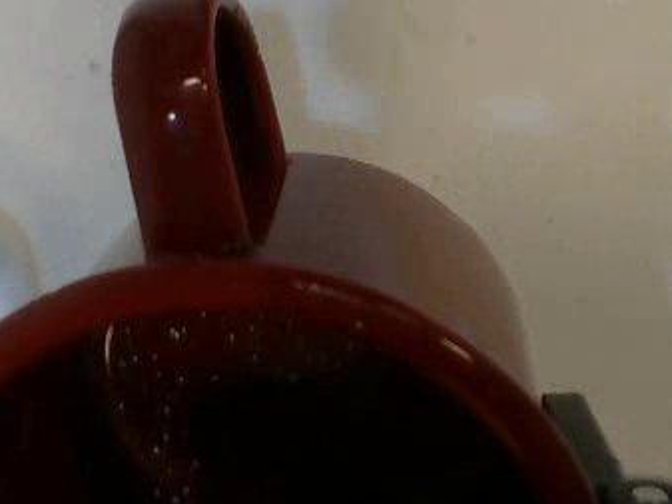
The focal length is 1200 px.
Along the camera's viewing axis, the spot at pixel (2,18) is 33.8 cm out.
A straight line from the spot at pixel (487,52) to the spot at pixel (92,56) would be 10.9 cm long.
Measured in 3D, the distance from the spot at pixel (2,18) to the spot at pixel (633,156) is 17.6 cm.
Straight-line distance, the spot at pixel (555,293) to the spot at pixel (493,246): 2.0 cm.
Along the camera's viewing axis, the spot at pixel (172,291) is 12.6 cm out.
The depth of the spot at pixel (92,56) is 33.4 cm.
